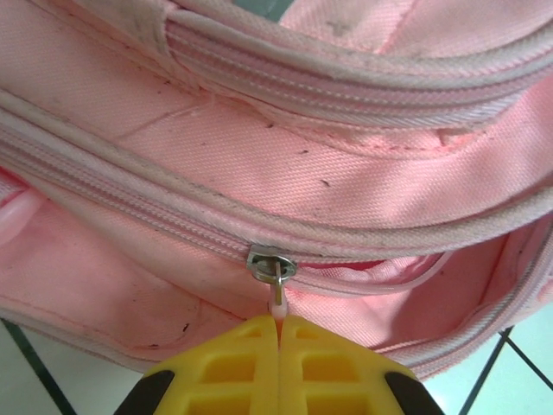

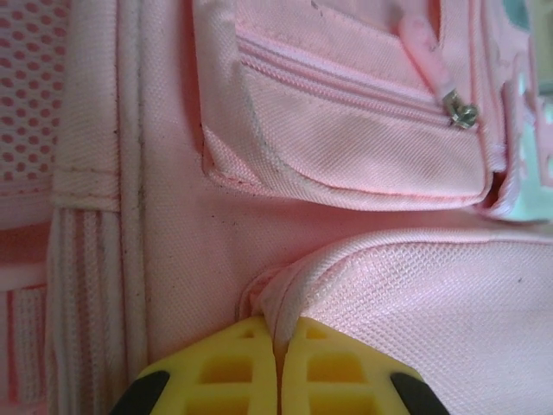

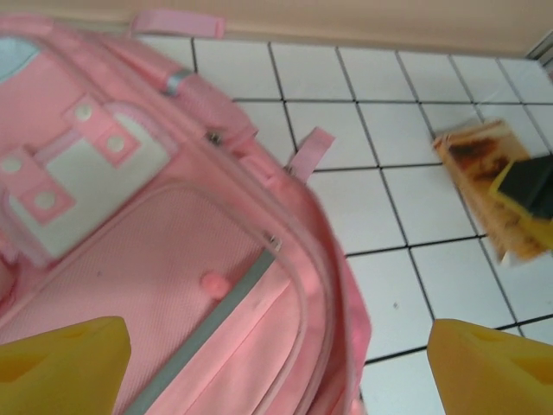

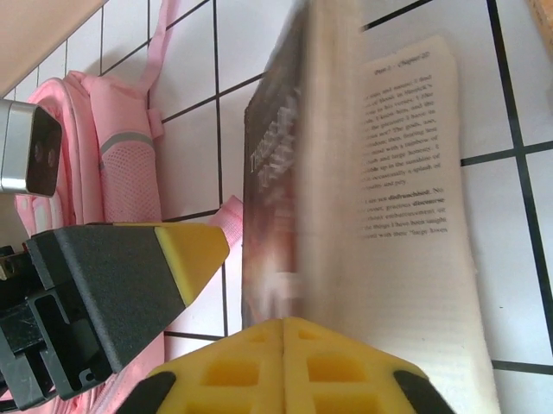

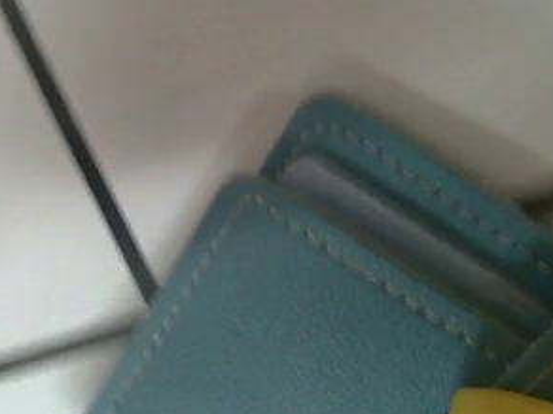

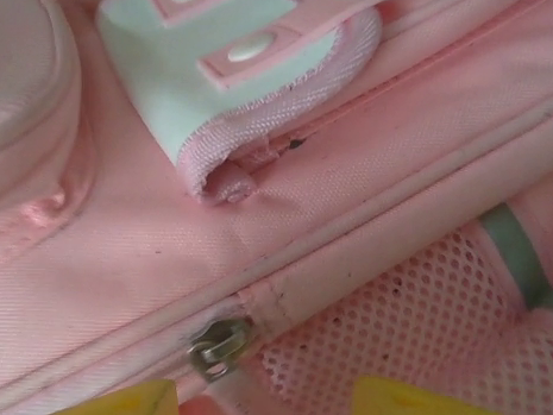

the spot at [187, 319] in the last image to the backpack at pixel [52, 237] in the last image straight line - 4 cm.
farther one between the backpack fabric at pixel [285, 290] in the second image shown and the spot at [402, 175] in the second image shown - The spot at [402, 175] in the second image shown.
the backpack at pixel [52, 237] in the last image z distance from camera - 12 cm.
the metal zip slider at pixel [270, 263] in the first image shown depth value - 9 cm.
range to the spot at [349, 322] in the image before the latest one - 11 cm.
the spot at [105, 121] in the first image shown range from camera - 9 cm.
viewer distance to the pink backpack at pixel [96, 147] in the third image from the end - 31 cm.
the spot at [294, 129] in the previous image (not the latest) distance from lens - 11 cm.
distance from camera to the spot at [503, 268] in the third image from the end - 16 cm.
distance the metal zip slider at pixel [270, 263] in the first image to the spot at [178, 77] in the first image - 5 cm.
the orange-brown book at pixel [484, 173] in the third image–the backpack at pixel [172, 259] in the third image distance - 38 cm.
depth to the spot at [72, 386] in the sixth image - 11 cm.
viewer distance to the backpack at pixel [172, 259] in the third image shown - 22 cm.
